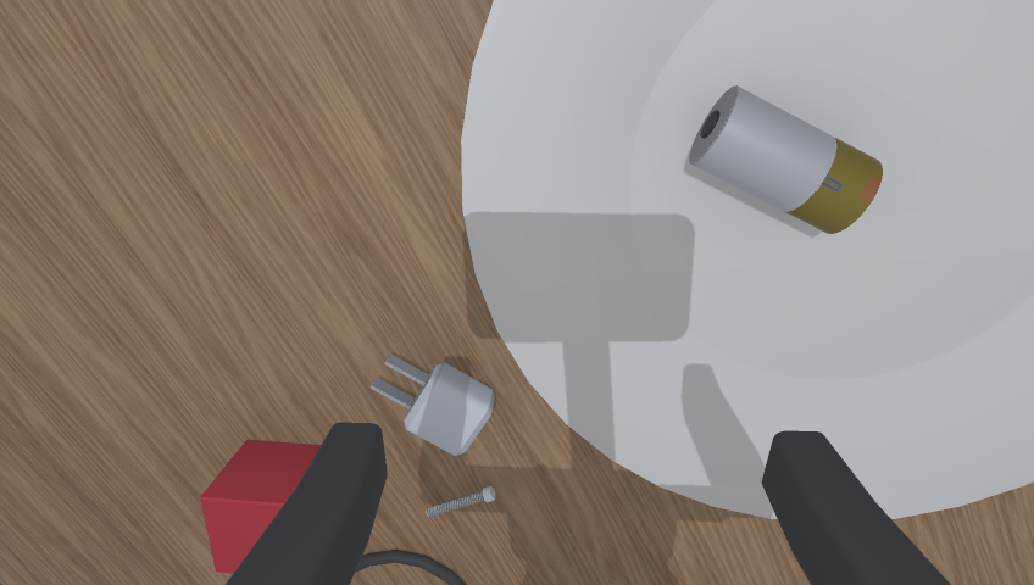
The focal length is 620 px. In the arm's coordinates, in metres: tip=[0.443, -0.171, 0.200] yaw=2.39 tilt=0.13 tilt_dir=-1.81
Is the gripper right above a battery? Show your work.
Battery: at (785, 161)
Going straight down, the gripper lands at: (573, 273)
Offset right in the picture ≈ 0.059 m
Offset up in the picture ≈ 0.044 m
Picture right, in the arm's axes = (cos(yaw), sin(yaw)) = (cos(2.39), sin(2.39)) = (-0.731, 0.683)
Picture up, in the arm's axes = (-sin(yaw), cos(yaw)) = (-0.683, -0.731)
Move = offset right × picture right + offset up × picture up = 0.059 × (-0.731, 0.683) + 0.044 × (-0.683, -0.731) = (-0.073, 0.008) m
Target = tip + move = (0.443, -0.171) + (-0.073, 0.008) = (0.370, -0.163) m
Distance to move = √((-0.073)² + 0.008²) = 0.073 m
Lined up (within 0.02 m)? 0.073 ≥ 0.02, so no
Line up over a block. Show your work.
Block: at (250, 496)
Going straight down, the gripper lands at: (573, 273)
Offset right in the picture ≈ -0.120 m
Offset up in the picture ≈ -0.086 m
Picture right, in the arm's axes = (cos(yaw), sin(yaw)) = (cos(2.39), sin(2.39)) = (-0.731, 0.683)
Picture up, in the arm's axes = (-sin(yaw), cos(yaw)) = (-0.683, -0.731)
Move = offset right × picture right + offset up × picture up = -0.120 × (-0.731, 0.683) + (-0.086) × (-0.683, -0.731) = (0.146, -0.019) m
Target = tip + move = (0.443, -0.171) + (0.146, -0.019) = (0.589, -0.190) m
Distance to move = √(0.146² + (-0.019)²) = 0.147 m
Lined up before moving (within 0.02 m)? 0.147 ≥ 0.02, so no
